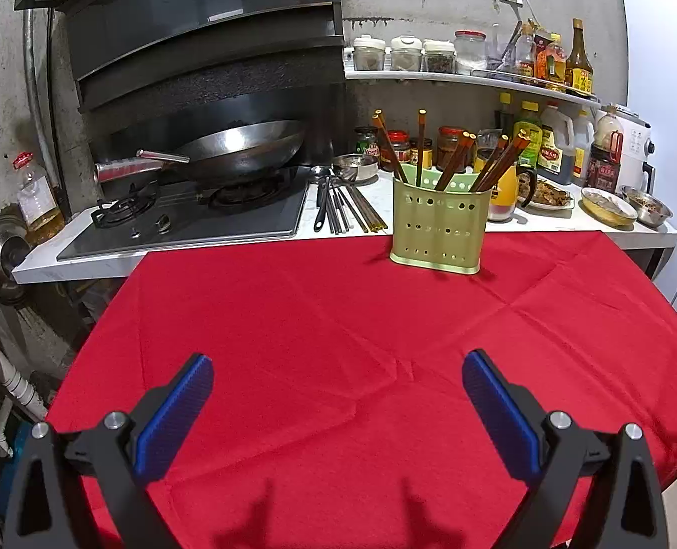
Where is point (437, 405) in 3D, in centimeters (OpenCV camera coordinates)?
(9.7, 12.8, 27.2)

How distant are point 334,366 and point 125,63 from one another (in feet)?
3.421

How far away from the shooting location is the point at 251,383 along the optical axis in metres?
0.307

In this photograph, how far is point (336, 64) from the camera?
703mm

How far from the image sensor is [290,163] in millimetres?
869

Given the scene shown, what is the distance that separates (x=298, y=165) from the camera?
883mm

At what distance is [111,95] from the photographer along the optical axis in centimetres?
67.0

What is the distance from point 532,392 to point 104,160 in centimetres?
130.9

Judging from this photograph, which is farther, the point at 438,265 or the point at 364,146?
the point at 364,146

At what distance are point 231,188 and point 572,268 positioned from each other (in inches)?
28.95

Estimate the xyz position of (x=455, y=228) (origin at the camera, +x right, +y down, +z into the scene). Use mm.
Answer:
(161, -63, 402)

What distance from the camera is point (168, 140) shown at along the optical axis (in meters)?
0.806

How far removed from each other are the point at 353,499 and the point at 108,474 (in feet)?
0.731

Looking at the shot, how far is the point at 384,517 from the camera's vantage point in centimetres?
18.9

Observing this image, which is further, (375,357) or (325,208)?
(325,208)

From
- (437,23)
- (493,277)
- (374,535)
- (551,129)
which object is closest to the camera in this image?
(374,535)

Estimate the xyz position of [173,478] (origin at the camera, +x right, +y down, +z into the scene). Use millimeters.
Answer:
(-155, 193, 212)

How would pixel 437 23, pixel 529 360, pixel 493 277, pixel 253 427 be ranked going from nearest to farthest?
pixel 253 427 → pixel 529 360 → pixel 493 277 → pixel 437 23

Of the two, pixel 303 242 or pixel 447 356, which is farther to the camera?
pixel 303 242

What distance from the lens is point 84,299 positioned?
0.787 meters

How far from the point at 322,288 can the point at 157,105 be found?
826mm

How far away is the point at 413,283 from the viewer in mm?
427

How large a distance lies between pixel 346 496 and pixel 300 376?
139mm
